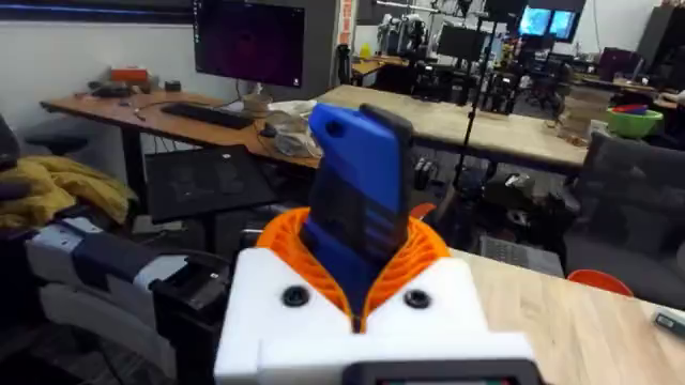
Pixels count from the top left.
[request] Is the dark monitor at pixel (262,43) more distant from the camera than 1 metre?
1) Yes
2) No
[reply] 1
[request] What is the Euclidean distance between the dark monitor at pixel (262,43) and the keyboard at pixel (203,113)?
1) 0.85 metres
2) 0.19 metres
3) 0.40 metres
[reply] 3
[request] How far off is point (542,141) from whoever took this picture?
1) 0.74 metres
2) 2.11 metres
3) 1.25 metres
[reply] 2
